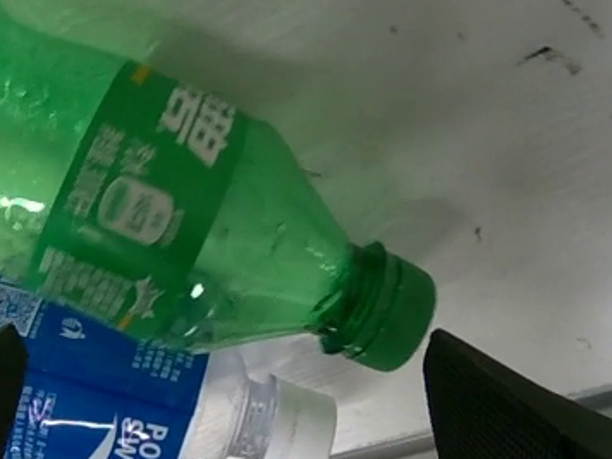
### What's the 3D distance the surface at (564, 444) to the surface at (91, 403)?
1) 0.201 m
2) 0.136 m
2)

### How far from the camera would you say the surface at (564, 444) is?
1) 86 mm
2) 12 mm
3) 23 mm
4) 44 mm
1)

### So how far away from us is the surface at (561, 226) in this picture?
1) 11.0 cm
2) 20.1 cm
2)

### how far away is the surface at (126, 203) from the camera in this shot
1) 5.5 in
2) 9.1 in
1)

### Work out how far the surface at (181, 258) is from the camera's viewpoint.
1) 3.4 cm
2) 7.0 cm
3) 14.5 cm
3)

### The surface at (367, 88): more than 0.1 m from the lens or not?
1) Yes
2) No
1)

